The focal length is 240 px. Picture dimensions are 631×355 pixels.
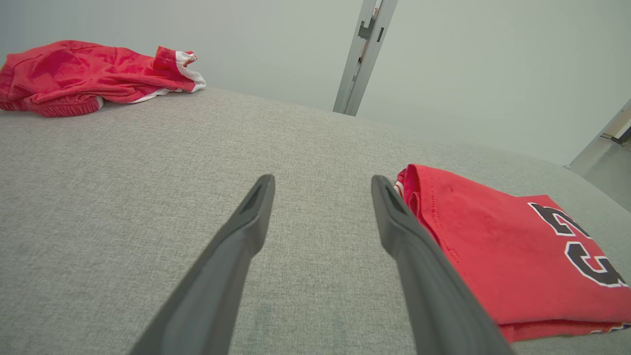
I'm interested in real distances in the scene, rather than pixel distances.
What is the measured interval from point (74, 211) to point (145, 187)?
0.164 ft

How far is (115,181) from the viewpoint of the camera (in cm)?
20.1

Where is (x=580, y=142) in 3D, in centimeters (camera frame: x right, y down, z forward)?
(103.4, -10.8, 88.2)

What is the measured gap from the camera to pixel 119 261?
0.512 ft

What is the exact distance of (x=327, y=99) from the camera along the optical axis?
0.726 meters

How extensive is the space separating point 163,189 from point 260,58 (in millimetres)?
541

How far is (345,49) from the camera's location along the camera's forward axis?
64.5 cm

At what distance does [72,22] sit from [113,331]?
0.793 metres

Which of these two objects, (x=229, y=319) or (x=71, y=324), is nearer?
(x=229, y=319)

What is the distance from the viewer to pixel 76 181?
193 millimetres

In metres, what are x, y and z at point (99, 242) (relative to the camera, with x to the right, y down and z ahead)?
(-0.151, 0.051, 0.161)

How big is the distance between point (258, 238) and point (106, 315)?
0.434 feet

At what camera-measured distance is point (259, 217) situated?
0.079 metres

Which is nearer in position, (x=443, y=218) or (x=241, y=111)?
(x=443, y=218)

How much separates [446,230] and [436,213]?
17 millimetres

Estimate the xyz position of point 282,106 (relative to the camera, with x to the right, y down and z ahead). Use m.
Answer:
(-0.056, -0.109, 0.411)

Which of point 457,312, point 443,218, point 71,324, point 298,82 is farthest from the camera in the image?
point 298,82

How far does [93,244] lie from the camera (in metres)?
0.159

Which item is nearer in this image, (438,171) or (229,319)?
(229,319)

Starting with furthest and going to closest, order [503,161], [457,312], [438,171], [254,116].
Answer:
[503,161]
[254,116]
[438,171]
[457,312]

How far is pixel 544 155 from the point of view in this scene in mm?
908

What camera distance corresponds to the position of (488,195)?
24.2 cm

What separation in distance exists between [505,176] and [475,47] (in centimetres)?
47.5
